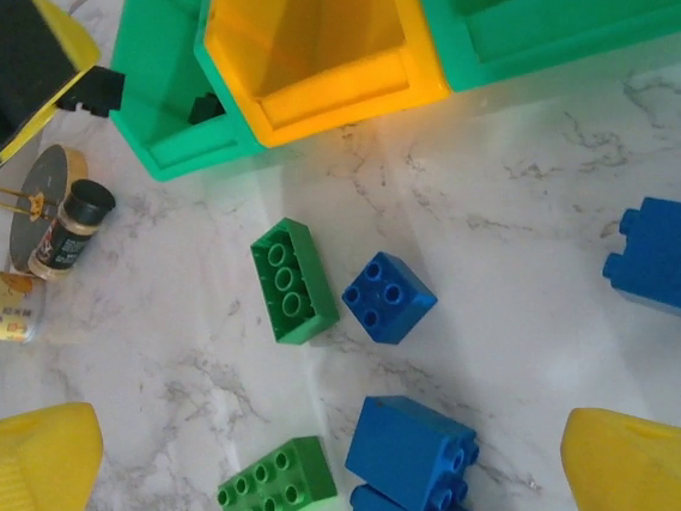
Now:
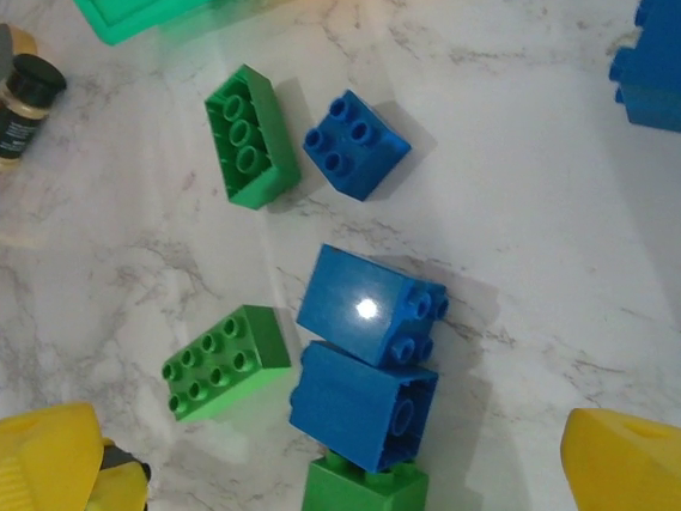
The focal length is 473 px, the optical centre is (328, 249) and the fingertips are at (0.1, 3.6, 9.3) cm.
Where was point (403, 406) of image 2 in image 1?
out of view
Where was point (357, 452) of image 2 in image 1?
out of view
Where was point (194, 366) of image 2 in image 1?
[248, 493]
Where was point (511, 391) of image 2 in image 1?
out of view
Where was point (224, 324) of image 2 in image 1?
[275, 456]
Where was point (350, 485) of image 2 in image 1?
out of view
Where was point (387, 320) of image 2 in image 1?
[427, 473]
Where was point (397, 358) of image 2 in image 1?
[438, 509]
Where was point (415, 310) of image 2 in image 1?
[452, 465]
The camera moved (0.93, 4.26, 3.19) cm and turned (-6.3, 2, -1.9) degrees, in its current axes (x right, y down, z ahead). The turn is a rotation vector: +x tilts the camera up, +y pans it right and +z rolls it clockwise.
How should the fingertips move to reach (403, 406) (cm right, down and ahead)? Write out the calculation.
Match in image 1: out of view, so can't triangulate
Estimated depth ≈ 16.2 cm
Right of the camera = (x - centre x) · depth / focal length = (403 - 328) · 16.2 / 473 = 2.6 cm
Down from the camera = (y - centre y) · depth / focal length = (406 - 249) · 16.2 / 473 = 5.4 cm
Offset = (right, down, depth) - fingertips = (2.6, 5.4, 16.2) - (0.1, 3.6, 9.3) = (2.5, 1.8, 6.9) cm
Between the fingers? no
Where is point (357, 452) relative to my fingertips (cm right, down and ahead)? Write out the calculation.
Match in image 1: out of view, so can't triangulate
Estimated depth ≈ 15.2 cm
Right of the camera = (x - centre x) · depth / focal length = (357 - 328) · 15.2 / 473 = 0.9 cm
Down from the camera = (y - centre y) · depth / focal length = (452 - 249) · 15.2 / 473 = 6.5 cm
Offset = (right, down, depth) - fingertips = (0.9, 6.5, 15.2) - (0.1, 3.6, 9.3) = (0.8, 2.9, 5.9) cm
Between the fingers? no
